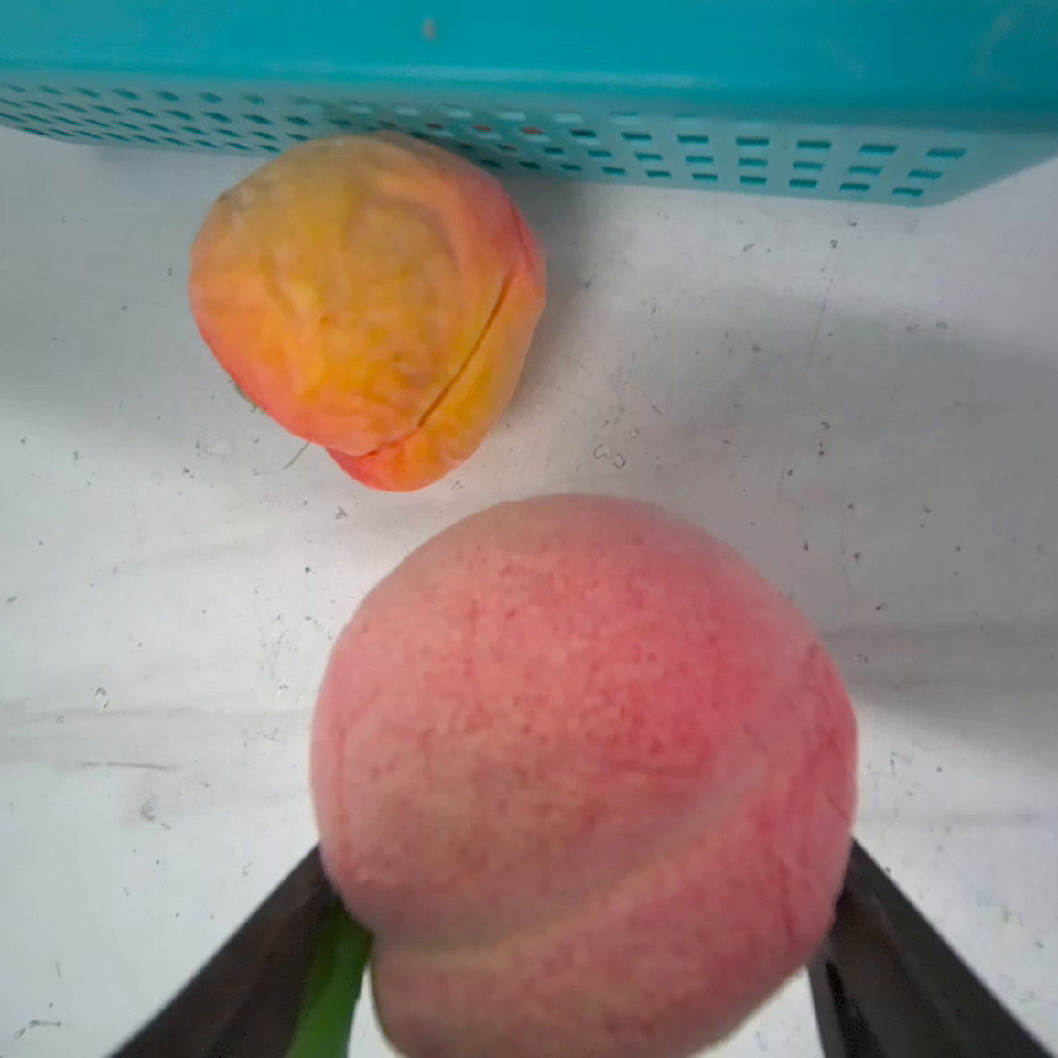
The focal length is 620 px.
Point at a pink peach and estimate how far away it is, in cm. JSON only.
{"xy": [582, 769], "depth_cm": 6.8}
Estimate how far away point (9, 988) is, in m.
0.22
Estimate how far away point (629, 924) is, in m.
0.07
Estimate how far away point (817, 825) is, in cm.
7.2
